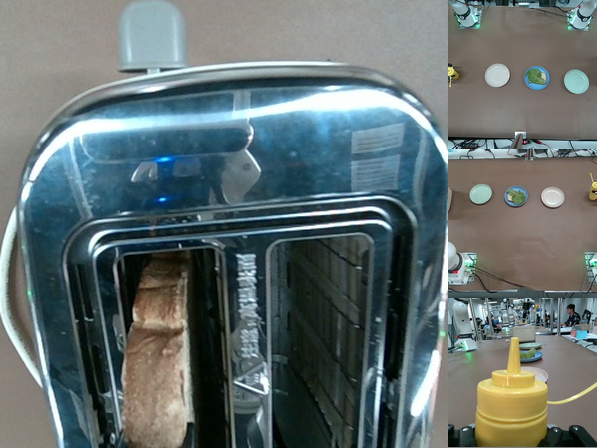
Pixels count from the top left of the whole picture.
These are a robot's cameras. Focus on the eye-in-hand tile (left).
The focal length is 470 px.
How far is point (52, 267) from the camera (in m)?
0.155
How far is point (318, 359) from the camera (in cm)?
22.0
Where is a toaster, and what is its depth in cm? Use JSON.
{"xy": [280, 149], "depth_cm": 14.6}
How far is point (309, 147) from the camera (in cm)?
14.6
